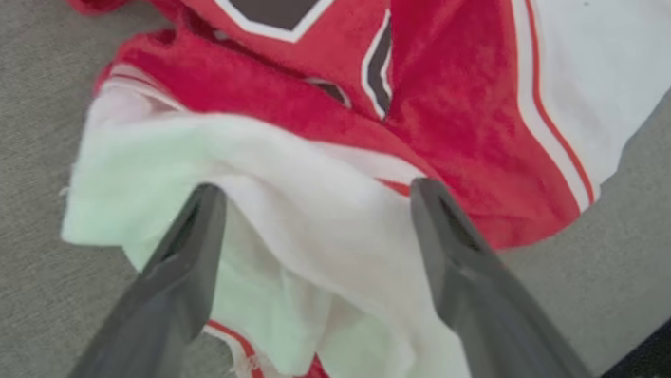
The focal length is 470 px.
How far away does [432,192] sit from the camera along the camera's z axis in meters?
0.098

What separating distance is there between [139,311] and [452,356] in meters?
0.082

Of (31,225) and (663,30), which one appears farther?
(663,30)

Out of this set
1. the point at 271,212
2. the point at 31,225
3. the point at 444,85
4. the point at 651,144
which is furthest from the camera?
the point at 651,144

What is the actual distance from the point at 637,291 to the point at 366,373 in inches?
6.22

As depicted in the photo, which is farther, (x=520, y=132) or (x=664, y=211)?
(x=664, y=211)

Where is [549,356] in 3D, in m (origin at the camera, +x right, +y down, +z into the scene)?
(0.029, 0.022, 0.067)

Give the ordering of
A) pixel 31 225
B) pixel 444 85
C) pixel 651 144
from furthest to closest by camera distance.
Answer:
pixel 651 144, pixel 444 85, pixel 31 225

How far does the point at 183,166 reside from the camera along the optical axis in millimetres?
109

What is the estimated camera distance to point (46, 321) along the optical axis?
164 millimetres

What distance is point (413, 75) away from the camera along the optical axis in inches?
7.34

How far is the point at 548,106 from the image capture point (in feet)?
0.649

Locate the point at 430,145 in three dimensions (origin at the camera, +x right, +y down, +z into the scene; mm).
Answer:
(39, -18, 190)

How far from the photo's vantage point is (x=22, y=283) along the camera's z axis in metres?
0.162

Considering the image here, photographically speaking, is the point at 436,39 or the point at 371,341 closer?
the point at 371,341

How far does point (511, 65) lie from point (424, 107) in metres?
0.038

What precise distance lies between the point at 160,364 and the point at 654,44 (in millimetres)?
245

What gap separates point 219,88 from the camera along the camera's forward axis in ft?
0.416

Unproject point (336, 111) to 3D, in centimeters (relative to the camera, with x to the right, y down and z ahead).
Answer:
(0.0, -2.2, 13.2)

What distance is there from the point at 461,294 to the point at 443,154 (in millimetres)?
117

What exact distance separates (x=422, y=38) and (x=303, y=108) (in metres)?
0.078

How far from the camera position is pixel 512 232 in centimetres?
19.7

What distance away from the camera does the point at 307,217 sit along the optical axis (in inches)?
4.38
